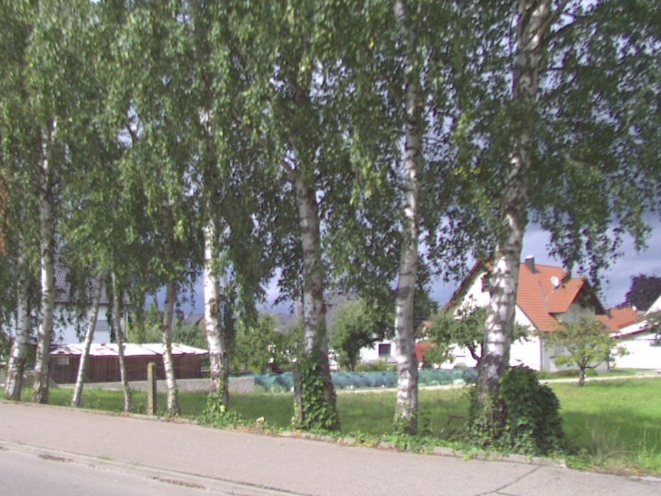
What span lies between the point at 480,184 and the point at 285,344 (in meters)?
41.2

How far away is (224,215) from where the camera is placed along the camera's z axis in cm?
1007

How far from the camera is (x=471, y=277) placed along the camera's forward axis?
11.0 metres

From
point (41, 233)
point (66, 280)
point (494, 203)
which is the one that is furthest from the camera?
point (66, 280)

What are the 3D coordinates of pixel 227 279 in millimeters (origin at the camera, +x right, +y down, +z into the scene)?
(-1475, 427, 9856)

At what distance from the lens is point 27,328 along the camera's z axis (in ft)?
45.3

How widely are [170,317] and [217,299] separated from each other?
1.22 m

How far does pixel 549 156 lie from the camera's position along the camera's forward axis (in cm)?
777

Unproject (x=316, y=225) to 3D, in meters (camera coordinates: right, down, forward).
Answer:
(-0.20, -0.28, 9.39)

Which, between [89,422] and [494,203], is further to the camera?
[89,422]

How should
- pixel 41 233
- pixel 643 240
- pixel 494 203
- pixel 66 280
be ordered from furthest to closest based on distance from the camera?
pixel 66 280
pixel 41 233
pixel 643 240
pixel 494 203

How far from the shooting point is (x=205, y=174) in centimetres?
873

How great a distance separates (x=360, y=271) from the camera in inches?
349

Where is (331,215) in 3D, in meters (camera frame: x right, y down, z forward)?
(-0.01, -0.42, 9.59)

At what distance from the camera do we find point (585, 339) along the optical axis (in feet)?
134

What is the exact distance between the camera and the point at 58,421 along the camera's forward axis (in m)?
10.4

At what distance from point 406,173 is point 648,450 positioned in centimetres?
402

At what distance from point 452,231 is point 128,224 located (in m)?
5.15

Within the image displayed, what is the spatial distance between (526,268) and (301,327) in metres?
2.84

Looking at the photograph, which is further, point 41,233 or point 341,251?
point 41,233

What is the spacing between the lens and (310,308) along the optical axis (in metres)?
10.8

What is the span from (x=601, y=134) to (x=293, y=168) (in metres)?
3.59

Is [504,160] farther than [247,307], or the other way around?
[247,307]
